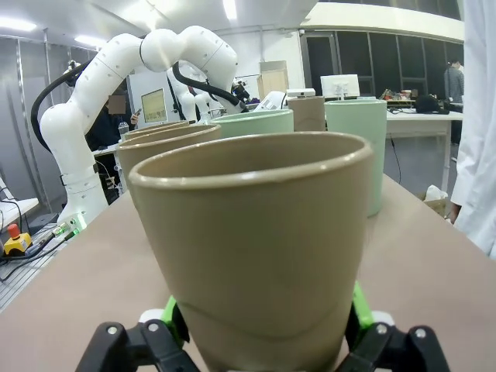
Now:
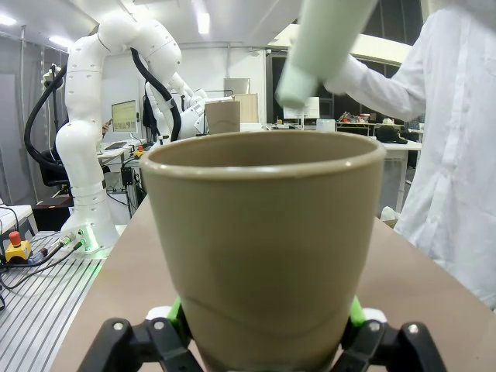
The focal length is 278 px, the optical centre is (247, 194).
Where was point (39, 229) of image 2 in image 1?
hidden
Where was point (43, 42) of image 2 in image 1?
[69, 42]
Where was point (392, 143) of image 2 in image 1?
[433, 114]
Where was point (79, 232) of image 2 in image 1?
[71, 222]
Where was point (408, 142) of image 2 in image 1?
[450, 112]
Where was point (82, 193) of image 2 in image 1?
[72, 180]
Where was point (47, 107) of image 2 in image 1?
hidden
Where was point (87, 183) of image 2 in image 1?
[76, 168]
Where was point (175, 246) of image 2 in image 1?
on the gripper
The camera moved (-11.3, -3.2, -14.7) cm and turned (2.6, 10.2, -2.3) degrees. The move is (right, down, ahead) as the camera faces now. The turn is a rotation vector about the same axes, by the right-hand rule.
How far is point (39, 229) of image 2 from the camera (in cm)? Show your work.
Match in image 1: hidden, so can't triangulate
Depth ≈ 203.0 cm
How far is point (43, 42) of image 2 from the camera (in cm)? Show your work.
Match in image 1: (69, 42)
Lens distortion: too large to triangulate
Depth ≈ 322.3 cm
